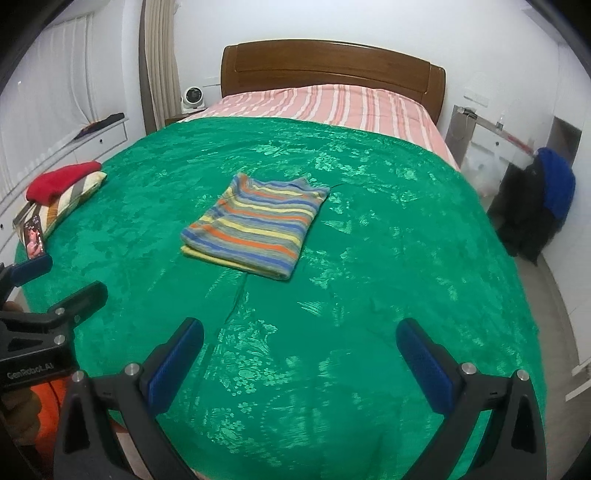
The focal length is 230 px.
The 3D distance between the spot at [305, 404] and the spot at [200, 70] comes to 262.0 centimetres.
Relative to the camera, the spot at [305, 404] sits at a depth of 20.7 centimetres.
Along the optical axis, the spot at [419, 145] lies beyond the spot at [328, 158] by 33.9 centimetres.
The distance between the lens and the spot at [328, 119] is 111.7 centimetres.
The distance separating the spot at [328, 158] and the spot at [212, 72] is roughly 197.4 centimetres.
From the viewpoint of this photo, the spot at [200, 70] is 158.6 centimetres away.
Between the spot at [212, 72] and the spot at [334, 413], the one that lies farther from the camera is the spot at [212, 72].
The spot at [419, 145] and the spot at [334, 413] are 124.2 centimetres apart.
